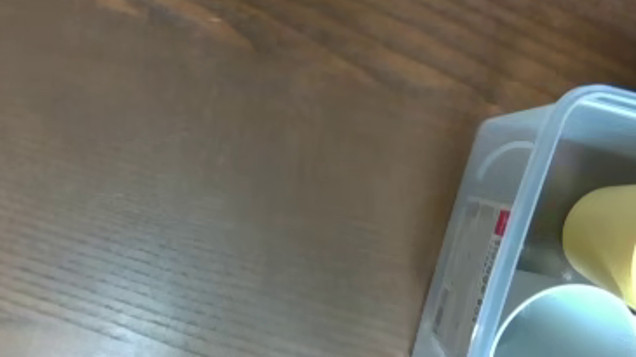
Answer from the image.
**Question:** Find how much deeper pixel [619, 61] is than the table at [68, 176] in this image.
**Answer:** 49 mm

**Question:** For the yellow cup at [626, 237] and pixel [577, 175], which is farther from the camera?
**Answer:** pixel [577, 175]

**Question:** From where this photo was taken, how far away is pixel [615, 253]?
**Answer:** 287 mm

